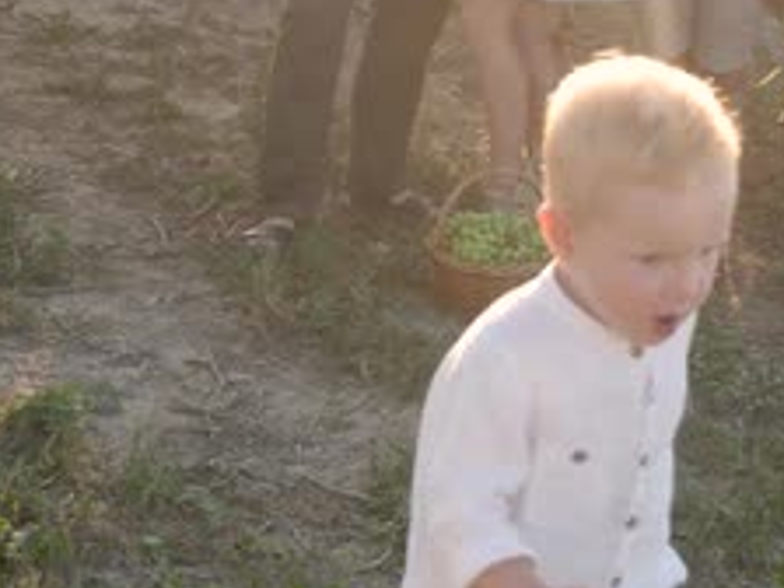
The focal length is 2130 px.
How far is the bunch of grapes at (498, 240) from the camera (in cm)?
500.4
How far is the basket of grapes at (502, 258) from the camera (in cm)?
498.0
